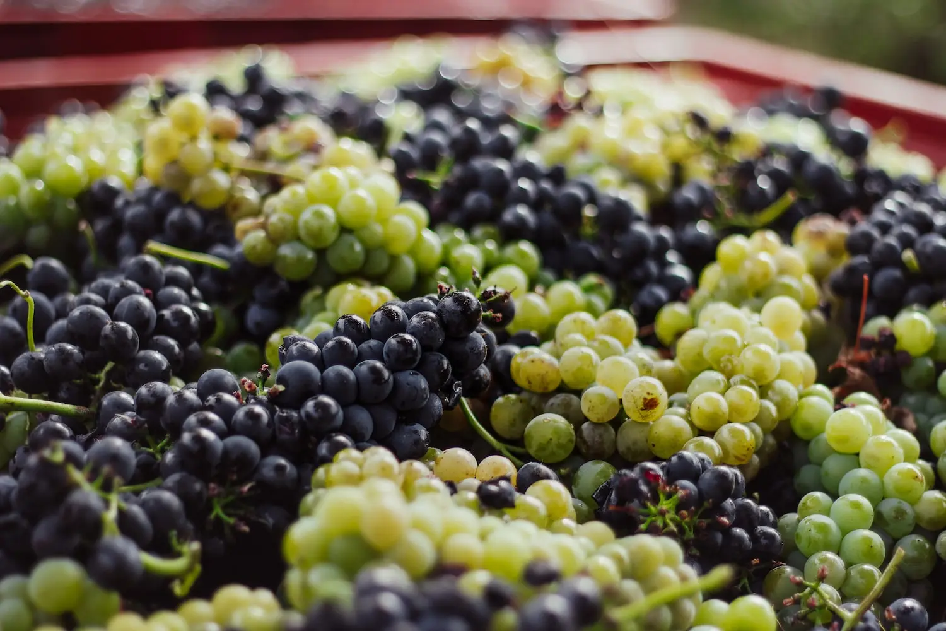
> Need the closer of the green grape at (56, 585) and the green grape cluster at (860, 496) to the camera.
green grape
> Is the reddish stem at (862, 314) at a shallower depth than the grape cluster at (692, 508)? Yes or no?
No
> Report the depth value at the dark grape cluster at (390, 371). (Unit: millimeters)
376
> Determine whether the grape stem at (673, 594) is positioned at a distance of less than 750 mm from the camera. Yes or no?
Yes
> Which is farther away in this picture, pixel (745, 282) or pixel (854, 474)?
pixel (745, 282)
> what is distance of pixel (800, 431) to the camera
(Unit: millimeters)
436
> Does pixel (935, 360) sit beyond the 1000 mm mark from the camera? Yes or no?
No
